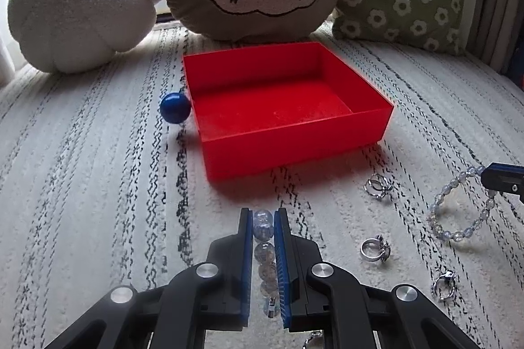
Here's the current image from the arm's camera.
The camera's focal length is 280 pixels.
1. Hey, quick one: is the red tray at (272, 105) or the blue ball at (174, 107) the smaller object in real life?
blue ball
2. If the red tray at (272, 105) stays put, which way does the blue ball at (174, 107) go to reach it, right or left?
right
